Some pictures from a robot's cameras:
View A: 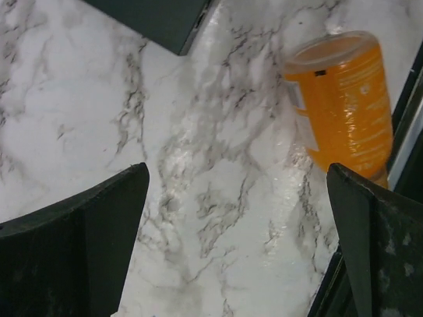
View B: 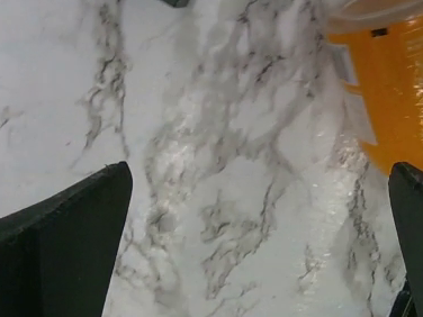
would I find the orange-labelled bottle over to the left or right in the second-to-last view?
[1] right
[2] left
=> 1
